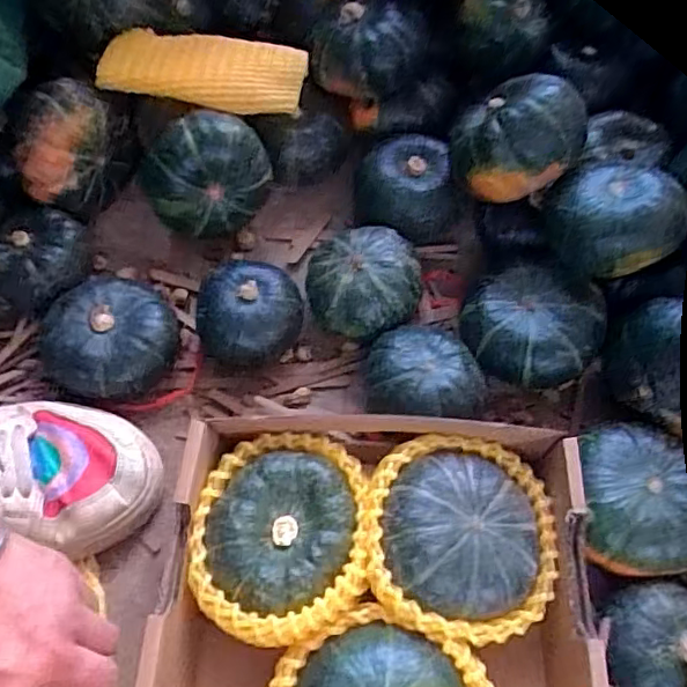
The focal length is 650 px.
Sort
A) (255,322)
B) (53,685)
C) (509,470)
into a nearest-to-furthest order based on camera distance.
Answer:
(53,685) < (509,470) < (255,322)

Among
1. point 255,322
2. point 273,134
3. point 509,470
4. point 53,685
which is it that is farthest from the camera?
point 273,134

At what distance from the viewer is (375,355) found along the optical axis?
0.429 metres

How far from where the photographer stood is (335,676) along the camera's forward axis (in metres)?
0.327

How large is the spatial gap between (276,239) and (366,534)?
0.819ft

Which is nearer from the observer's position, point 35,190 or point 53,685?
point 53,685

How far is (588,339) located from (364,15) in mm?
275

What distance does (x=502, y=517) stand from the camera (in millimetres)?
363

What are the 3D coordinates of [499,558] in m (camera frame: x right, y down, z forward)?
(0.084, 0.115, 0.351)

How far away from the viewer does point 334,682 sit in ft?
1.067

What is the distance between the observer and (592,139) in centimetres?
48.8

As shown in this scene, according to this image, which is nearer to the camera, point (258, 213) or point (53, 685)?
point (53, 685)

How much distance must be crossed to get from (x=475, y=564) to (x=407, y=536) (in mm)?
38

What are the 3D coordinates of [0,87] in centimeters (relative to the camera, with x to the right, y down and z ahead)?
(-21.1, -15.7, 40.1)

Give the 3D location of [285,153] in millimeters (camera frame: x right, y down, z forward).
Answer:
(-45, -145, 497)

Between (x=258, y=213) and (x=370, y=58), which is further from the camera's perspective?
(x=258, y=213)

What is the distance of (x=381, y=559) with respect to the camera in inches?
13.88

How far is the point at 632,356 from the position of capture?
0.409 m

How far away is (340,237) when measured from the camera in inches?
18.16

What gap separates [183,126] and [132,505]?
252 mm

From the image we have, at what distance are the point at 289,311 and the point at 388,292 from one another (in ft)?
0.220

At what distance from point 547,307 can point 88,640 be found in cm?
32.7

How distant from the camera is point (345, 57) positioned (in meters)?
0.471
